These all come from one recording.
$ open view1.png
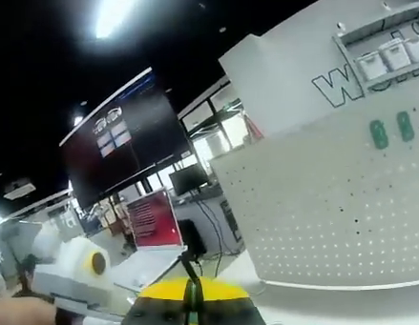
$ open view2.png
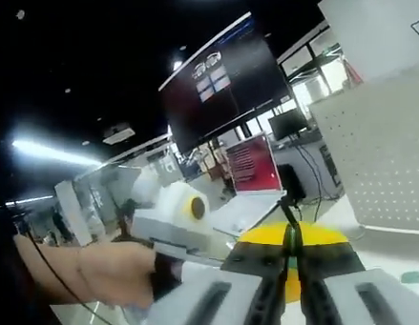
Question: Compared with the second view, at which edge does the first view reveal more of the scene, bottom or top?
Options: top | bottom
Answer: top

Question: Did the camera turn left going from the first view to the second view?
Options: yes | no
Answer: yes

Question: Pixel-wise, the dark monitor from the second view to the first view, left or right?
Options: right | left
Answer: left

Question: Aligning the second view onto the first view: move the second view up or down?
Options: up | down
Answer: down

